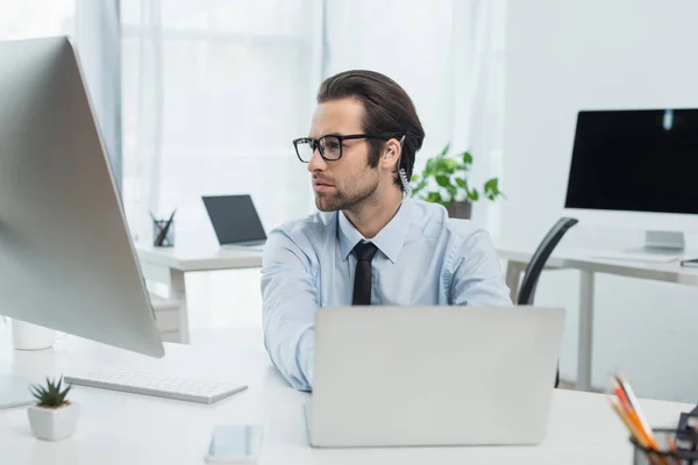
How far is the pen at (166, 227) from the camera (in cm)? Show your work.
Opposite edges: (174, 209), (171, 246)
Real size across the view ≈ 11.9 cm
Apparent size = √((174 − 171)² + (246 − 209)²) = 37 px
Focal length ≈ 1550 px
Distance from the camera = focal length × real size ÷ apparent size = 1550 × 11.9 ÷ 37 = 498.5 cm
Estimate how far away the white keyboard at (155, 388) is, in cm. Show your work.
Opposite edges: (66, 374), (233, 394)
Real size across the view ≈ 26.9 cm
Apparent size = √((233 − 66)² + (394 − 374)²) = 168 px
Distance from the camera = focal length × real size ÷ apparent size = 1550 × 26.9 ÷ 168 = 248.2 cm
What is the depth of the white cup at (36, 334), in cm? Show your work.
Opposite edges: (11, 332), (54, 342)
Real size across the view ≈ 8.0 cm
Apparent size = √((54 − 11)² + (342 − 332)²) = 44 px
Distance from the camera = focal length × real size ÷ apparent size = 1550 × 8.0 ÷ 44 = 281.8 cm
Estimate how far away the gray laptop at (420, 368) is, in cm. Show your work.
Opposite edges: (313, 373), (556, 373)
Real size across the view ≈ 33.2 cm
Apparent size = 556 − 313 = 243 px
Distance from the camera = focal length × real size ÷ apparent size = 1550 × 33.2 ÷ 243 = 211.8 cm
